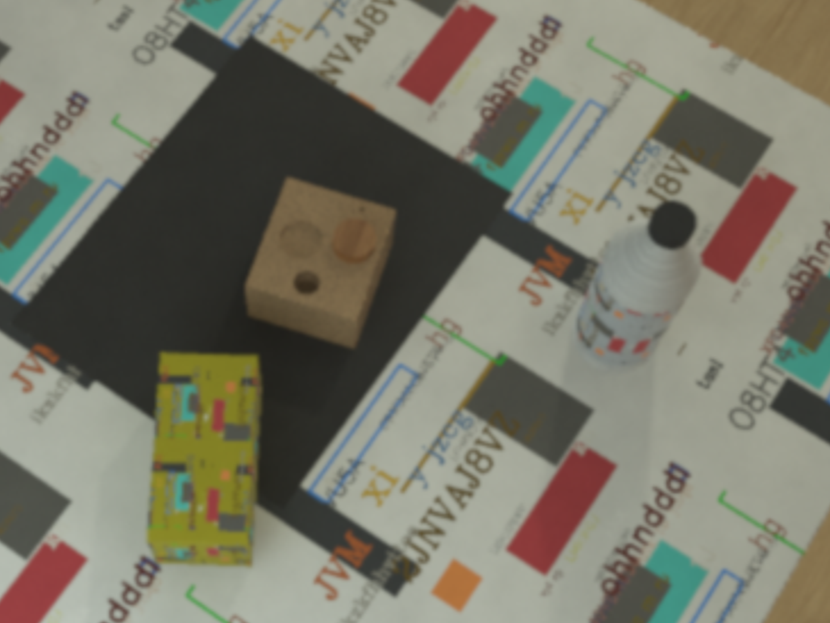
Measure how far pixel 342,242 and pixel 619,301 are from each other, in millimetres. about 212 millimeters
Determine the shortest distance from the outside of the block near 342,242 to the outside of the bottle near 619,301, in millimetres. about 157 millimeters
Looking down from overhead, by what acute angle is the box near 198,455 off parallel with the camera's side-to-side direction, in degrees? about 89°
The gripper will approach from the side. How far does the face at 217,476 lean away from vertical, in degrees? about 90°
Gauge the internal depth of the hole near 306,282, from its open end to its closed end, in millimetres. about 19 millimeters
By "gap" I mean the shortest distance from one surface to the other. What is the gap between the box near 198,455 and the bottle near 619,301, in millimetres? about 249 millimeters
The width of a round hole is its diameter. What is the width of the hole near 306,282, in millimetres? about 20 millimeters
